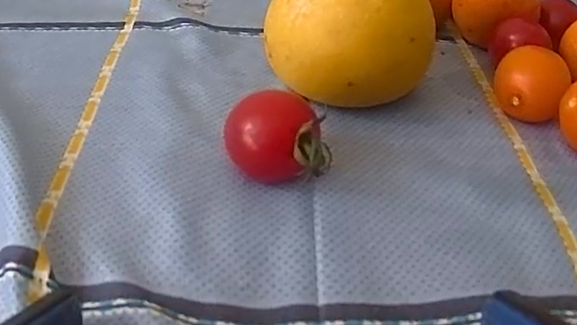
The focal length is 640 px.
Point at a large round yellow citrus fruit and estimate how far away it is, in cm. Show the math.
Position in the image: (348, 23)
Endpoints: (265, 19), (434, 36)
Apparent size = √((434 − 265)² + (36 − 19)²) = 170 px
Real size ≈ 6.1 cm
Depth = focal length × real size / apparent size = 640 × 6.1 / 170 = 23.0 cm
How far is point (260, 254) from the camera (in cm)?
17.2
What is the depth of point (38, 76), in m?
0.250
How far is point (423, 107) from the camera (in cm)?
23.8
